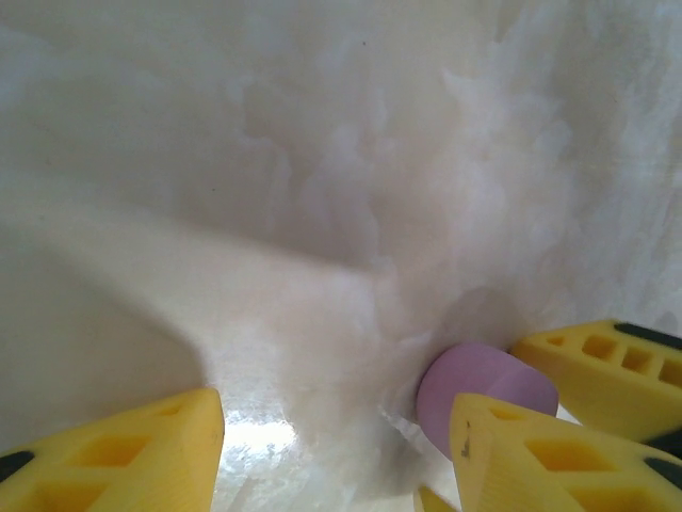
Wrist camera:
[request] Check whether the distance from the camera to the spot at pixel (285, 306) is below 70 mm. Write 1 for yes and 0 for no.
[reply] 0
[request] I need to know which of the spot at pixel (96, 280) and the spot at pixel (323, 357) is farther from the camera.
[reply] the spot at pixel (323, 357)
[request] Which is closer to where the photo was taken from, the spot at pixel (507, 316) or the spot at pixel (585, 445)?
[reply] the spot at pixel (585, 445)
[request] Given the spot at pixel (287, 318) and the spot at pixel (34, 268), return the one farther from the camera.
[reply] the spot at pixel (287, 318)
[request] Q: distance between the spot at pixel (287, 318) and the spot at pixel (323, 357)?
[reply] 19 mm
